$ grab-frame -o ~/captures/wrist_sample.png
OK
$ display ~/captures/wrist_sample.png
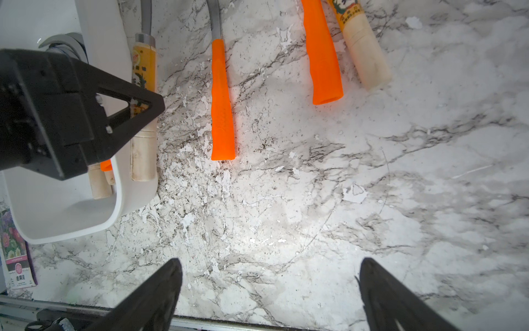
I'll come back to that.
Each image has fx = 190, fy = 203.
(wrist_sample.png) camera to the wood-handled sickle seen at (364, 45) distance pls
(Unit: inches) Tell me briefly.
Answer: About 6.8 inches from the camera.
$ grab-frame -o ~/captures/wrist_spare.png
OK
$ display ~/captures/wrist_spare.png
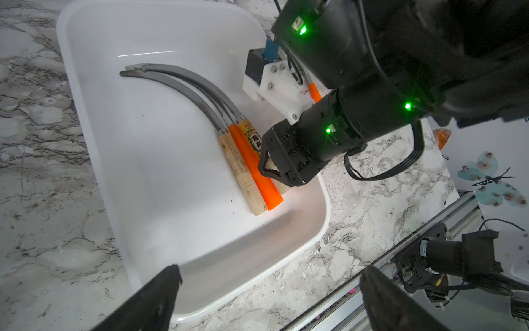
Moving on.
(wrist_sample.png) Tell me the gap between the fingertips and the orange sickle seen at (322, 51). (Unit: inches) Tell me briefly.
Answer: The gap is 7.8 inches.
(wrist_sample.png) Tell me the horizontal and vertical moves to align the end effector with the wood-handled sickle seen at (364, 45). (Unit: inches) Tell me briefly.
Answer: Correction is 3.5 inches to the right and 4.1 inches up.
